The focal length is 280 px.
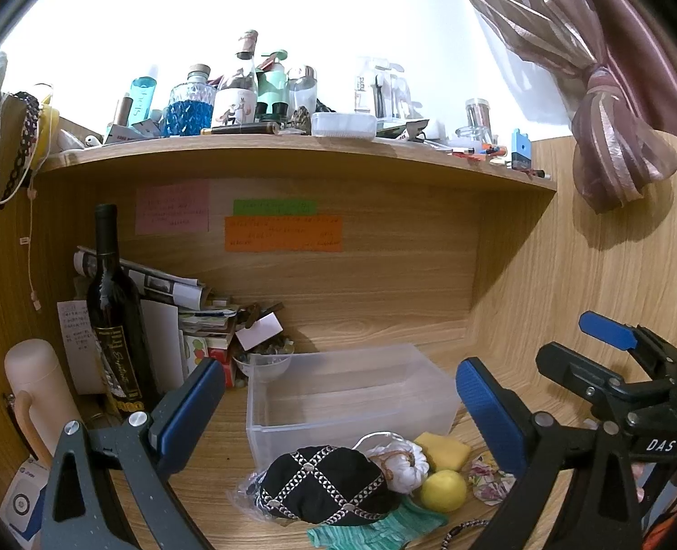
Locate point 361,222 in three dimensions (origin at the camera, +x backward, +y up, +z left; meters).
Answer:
(-0.503, 0.096, -0.043)

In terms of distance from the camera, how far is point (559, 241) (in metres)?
0.353

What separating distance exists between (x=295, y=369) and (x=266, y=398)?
6.6cm

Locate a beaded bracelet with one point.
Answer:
(461,532)

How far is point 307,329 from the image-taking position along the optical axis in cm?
51.7

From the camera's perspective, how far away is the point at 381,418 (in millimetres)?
265

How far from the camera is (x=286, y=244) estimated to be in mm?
478

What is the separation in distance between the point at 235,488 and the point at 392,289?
0.442 m

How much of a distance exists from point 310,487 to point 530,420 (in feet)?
0.591

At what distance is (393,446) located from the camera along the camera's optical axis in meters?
0.239

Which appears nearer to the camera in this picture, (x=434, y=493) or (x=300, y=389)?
(x=434, y=493)

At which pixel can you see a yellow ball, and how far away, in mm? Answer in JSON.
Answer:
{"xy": [443, 491], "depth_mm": 191}

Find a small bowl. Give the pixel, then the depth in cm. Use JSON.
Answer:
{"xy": [269, 369], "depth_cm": 38.8}

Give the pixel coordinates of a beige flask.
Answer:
[29,391]

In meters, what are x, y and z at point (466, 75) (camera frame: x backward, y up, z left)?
(-0.502, 0.494, -0.314)

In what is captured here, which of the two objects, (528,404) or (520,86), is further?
(520,86)

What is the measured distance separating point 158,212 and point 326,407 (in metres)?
0.426

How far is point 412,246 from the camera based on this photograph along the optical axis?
0.539 m

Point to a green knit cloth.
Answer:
[373,536]

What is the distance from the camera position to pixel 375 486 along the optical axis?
0.175 meters

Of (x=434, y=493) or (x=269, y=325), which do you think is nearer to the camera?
(x=434, y=493)

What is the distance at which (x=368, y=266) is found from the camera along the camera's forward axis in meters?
0.524

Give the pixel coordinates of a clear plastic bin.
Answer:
(296, 423)
